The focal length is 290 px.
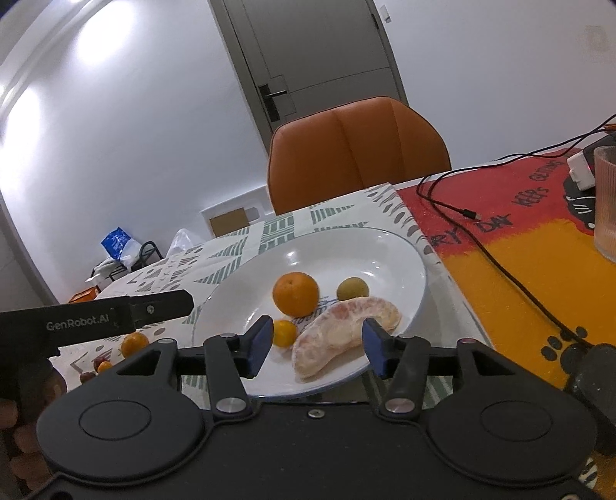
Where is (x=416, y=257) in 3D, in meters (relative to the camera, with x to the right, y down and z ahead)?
(0.079, 0.002, 0.219)

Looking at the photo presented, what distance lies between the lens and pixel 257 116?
1.474 m

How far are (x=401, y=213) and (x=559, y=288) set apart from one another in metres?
0.205

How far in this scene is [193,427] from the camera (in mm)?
46

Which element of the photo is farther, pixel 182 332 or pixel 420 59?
pixel 420 59

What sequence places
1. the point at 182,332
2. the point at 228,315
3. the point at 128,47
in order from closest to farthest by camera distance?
the point at 228,315 → the point at 182,332 → the point at 128,47

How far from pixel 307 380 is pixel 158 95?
1825 millimetres

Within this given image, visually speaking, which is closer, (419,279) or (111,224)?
(419,279)

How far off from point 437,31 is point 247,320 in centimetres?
119.0

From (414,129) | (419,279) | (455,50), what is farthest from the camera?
(455,50)

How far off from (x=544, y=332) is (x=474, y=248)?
12.9 centimetres

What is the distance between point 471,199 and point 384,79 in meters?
1.391

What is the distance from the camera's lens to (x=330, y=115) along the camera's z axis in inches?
28.40

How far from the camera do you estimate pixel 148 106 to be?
4.497 ft

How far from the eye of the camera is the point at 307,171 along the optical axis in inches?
27.03

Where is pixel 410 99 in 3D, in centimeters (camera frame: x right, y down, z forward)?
(53.4, -87.9, 139.5)

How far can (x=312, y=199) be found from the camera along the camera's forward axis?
27.05 inches

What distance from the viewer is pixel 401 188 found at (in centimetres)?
47.4

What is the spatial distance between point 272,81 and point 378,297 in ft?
5.123

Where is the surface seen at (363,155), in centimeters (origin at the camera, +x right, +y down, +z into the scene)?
(12.3, -26.1, 71.9)

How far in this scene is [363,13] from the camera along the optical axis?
119.0cm

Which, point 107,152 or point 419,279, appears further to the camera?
point 107,152

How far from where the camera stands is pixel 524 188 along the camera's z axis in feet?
1.096
